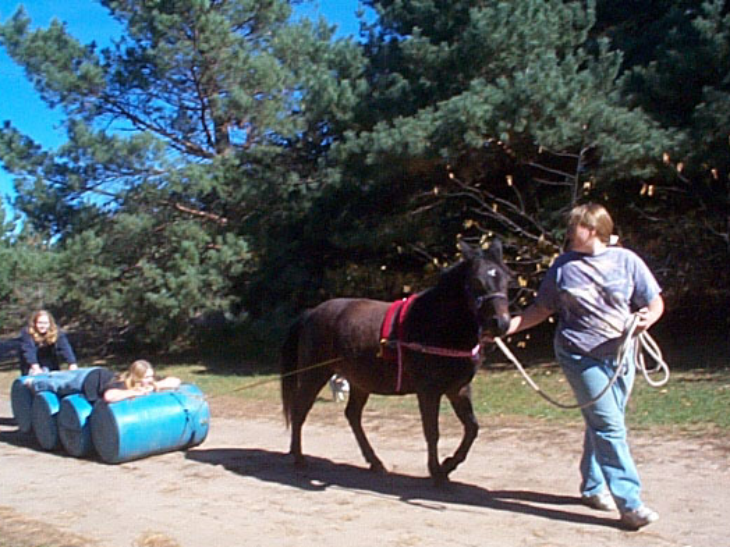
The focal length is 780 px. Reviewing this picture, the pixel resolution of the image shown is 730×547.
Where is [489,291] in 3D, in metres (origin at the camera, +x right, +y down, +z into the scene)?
(0.91, 0.13, 5.71)

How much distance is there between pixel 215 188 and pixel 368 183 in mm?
4271

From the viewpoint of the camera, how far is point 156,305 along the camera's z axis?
56.9 ft

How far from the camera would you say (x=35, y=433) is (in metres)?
9.16

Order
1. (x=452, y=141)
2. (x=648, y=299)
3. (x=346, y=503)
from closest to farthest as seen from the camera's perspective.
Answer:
(x=648, y=299) → (x=346, y=503) → (x=452, y=141)

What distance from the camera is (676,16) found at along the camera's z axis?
13.5 metres

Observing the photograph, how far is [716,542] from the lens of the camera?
4.85 metres

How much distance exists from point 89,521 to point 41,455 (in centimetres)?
310

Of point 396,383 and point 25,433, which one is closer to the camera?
point 396,383

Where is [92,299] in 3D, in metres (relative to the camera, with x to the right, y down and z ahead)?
(-6.44, 0.63, 18.40)

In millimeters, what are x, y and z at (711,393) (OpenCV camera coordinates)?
(4527, 1567, 10232)

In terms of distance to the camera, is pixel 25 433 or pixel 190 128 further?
pixel 190 128

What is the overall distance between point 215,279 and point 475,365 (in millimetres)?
11616

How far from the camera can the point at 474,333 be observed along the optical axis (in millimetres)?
6205

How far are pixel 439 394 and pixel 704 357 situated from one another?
8.62 m

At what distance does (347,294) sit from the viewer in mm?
16373

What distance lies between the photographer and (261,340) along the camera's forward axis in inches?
744

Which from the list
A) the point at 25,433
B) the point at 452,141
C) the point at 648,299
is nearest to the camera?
the point at 648,299

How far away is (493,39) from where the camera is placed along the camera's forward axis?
12.8 m

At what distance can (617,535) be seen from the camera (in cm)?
507

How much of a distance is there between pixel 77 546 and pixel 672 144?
10182 millimetres

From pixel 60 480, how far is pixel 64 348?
3.05 m

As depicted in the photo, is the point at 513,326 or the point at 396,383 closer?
the point at 513,326
